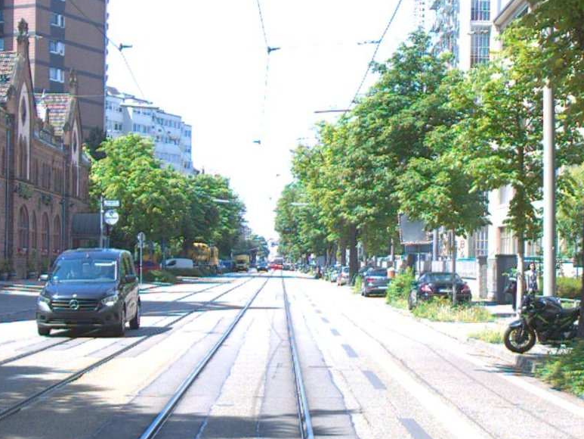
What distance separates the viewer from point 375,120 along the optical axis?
4782 cm

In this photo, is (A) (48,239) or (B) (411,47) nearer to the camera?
(B) (411,47)

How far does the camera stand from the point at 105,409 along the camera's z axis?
1297 cm

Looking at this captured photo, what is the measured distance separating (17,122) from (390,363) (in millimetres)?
49681

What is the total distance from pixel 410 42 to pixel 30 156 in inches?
1150

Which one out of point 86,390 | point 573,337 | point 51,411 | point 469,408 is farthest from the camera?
point 573,337

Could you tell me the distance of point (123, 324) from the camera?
2627 cm

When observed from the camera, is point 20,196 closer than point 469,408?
No

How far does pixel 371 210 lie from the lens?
66529 mm

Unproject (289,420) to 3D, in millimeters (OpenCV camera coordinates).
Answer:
(-26, 1932, 12278)

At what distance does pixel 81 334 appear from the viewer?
1076 inches

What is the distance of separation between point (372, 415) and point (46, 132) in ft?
223

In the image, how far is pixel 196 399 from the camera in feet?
46.2

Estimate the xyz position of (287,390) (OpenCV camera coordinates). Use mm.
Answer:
(-60, 2055, 15392)

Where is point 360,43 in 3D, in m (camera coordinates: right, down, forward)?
(1.38, -3.37, 24.61)

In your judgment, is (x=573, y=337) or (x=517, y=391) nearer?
(x=517, y=391)

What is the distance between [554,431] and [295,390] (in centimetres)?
436

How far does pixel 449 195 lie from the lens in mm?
37771

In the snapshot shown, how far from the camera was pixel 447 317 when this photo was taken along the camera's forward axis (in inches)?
1416

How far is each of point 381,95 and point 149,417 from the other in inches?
1454

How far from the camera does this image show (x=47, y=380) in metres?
16.3

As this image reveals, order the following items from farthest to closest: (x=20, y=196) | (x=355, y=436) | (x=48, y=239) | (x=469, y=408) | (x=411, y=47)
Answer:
1. (x=48, y=239)
2. (x=20, y=196)
3. (x=411, y=47)
4. (x=469, y=408)
5. (x=355, y=436)

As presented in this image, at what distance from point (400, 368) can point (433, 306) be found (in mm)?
18820
